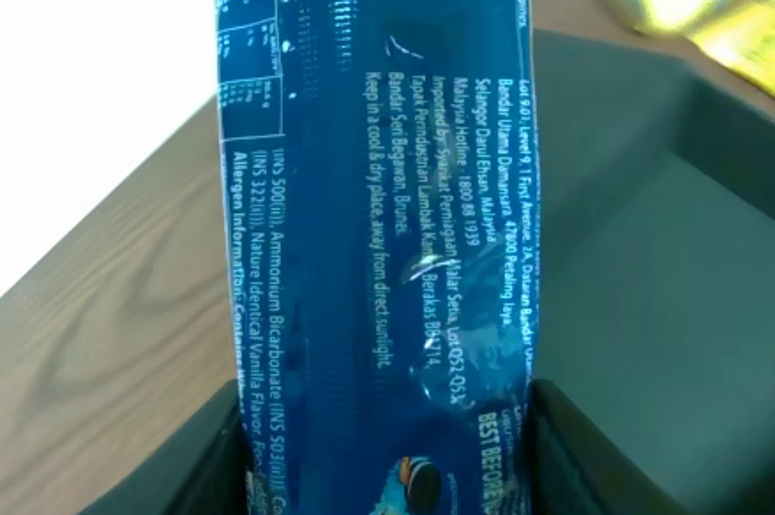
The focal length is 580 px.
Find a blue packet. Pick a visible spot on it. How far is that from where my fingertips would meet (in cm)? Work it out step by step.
Where the fingertips would meet: pixel (378, 413), depth ≈ 9.5 cm
Blue packet: pixel (376, 106), depth ≈ 7.2 cm
Forward = object depth - fingertip depth = 7.2 - 9.5 = -2.3 cm
Right of the fingertips ≈ 0.0 cm
Down from the fingertips ≈ -4.7 cm
Straight-line distance = sqrt(forward^2 + right^2 + down^2) = sqrt((-2.3)^2 + 0.0^2 + (-4.7)^2) = 5.2 cm
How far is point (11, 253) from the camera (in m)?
0.442
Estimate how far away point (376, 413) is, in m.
0.070
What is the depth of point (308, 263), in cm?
7.3
